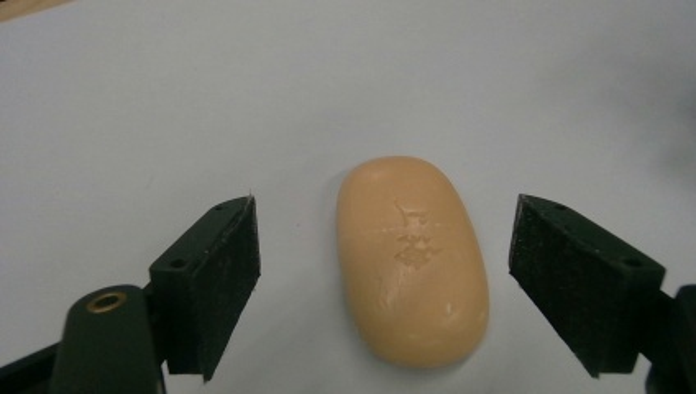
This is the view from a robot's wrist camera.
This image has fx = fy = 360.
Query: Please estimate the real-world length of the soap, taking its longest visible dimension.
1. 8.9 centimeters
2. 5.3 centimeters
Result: 1.
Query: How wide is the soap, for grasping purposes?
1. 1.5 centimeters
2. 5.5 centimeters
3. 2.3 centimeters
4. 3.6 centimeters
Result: 2.
